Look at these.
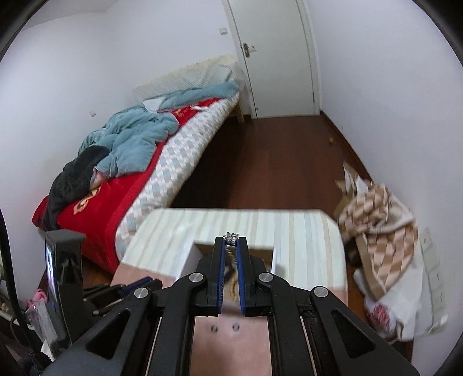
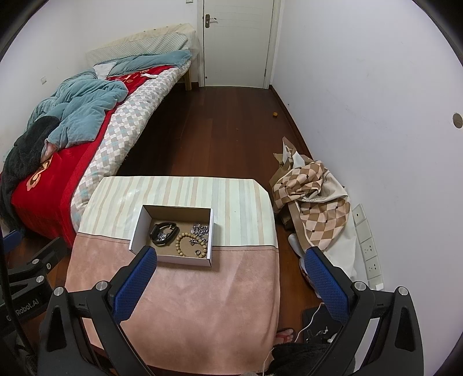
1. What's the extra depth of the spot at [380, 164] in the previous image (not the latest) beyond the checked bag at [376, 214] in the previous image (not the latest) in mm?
About 251 mm
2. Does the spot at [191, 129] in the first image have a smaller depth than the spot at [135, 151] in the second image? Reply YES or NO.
YES
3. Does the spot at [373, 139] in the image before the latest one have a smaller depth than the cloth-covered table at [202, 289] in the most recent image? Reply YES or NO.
NO
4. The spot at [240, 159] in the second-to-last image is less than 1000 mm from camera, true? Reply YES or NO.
NO
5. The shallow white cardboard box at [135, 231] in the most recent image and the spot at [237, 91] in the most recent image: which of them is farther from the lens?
The spot at [237, 91] in the most recent image
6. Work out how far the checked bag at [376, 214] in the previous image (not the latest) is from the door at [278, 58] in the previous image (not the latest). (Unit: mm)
About 2021 mm
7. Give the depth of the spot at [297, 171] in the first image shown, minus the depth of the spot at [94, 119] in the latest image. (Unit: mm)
687 mm
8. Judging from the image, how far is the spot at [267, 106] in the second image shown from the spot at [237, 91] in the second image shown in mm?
About 507 mm
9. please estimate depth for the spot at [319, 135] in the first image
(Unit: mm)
About 1628 mm
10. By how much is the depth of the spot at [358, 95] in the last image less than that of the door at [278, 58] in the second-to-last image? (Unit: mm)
998 mm
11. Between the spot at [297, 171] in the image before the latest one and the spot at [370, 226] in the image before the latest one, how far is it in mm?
About 796 mm
